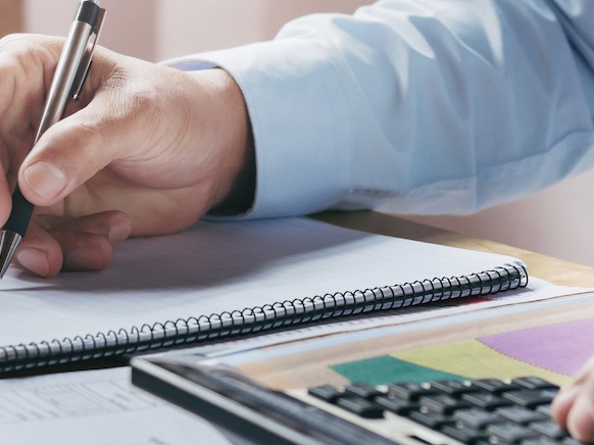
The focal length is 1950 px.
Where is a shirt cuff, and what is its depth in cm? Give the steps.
Location: (290, 122)
Opposite edges: (261, 43), (318, 210)
Span in the image = √((318 − 261)² + (210 − 43)²) = 176 px
True span ≈ 8.1 cm
Depth = focal length × true span / span in the image = 1950 × 8.1 / 176 = 89.7 cm
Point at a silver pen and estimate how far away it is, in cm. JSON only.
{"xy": [53, 113], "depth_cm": 81.2}
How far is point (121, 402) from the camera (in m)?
0.649
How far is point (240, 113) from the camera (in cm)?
87.9
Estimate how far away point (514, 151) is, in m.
1.023
